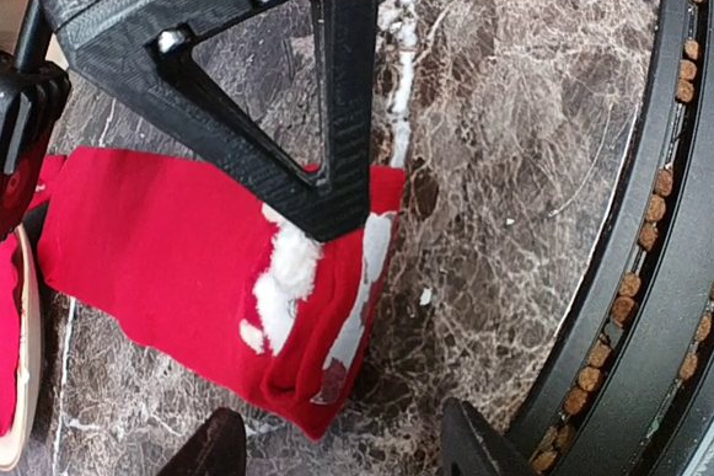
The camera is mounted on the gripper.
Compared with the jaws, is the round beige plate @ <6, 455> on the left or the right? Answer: Left.
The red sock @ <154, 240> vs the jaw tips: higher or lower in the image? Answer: Higher.
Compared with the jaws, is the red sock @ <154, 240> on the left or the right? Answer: Left.
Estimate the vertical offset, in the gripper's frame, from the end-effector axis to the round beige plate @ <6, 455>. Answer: Down by 13.7 centimeters.
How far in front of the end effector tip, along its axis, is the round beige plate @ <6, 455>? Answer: 3.7 centimeters.
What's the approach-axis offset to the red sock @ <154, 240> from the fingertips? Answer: 8.8 centimeters.
